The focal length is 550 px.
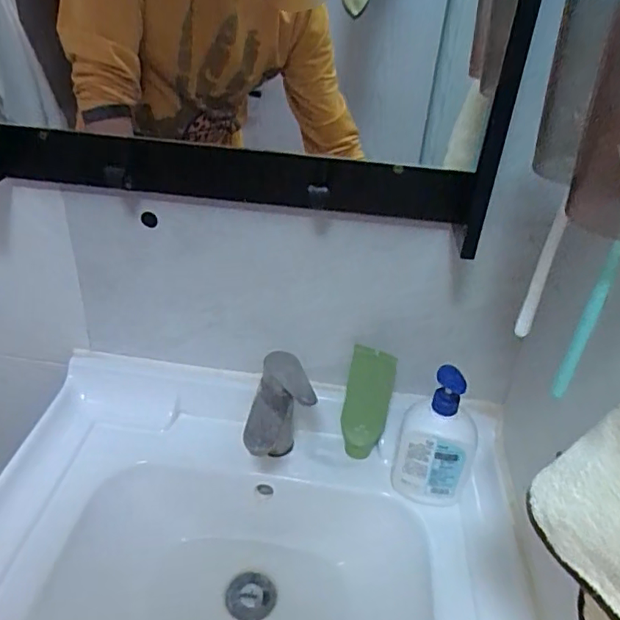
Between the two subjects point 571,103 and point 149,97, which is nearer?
point 571,103

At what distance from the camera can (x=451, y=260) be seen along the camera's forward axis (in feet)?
2.116

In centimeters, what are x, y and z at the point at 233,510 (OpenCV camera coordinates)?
(-10.3, 26.8, 73.7)

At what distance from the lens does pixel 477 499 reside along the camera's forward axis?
684 millimetres

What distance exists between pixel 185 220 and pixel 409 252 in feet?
0.876

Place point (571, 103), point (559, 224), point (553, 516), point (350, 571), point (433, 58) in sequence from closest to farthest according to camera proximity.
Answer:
1. point (553, 516)
2. point (571, 103)
3. point (559, 224)
4. point (350, 571)
5. point (433, 58)

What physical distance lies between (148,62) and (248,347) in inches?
20.31

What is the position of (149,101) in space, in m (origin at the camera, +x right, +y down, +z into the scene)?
(-0.302, -0.393, 1.036)

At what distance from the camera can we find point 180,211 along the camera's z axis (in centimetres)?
64.4

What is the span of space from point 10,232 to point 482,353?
622 millimetres

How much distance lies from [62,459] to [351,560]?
15.66 inches

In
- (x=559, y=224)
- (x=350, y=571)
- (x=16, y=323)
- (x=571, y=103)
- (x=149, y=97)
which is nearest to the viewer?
(x=571, y=103)

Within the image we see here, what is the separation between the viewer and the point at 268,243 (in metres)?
0.666

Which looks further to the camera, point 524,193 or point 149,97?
point 149,97

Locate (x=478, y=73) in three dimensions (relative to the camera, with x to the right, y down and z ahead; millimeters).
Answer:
(173, -243, 567)

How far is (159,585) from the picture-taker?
2.270 feet

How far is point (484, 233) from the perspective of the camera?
1.999ft

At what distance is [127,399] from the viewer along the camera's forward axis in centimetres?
76.9

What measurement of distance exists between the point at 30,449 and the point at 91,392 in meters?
0.102

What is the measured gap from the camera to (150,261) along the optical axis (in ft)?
2.328

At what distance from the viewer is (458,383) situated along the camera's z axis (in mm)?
615

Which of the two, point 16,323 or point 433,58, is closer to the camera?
point 16,323

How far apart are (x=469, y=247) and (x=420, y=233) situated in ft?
0.336
